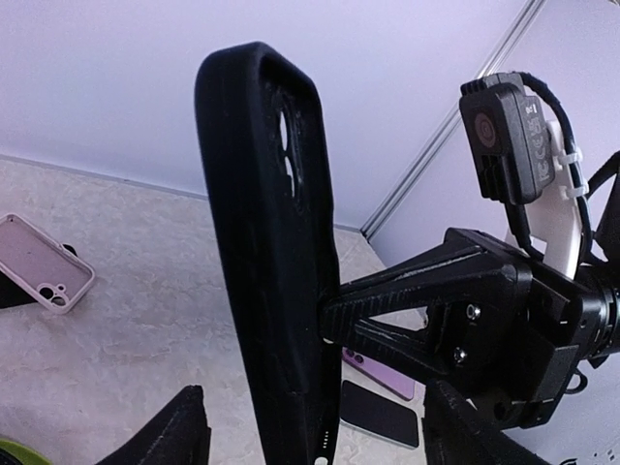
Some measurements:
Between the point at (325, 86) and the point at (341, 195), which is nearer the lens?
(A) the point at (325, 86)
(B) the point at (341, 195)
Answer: A
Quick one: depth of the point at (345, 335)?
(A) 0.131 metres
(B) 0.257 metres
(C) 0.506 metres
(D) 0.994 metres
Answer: A
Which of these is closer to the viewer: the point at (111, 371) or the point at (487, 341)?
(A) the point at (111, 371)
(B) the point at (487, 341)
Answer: B
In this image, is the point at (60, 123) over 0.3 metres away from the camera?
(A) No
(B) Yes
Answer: B
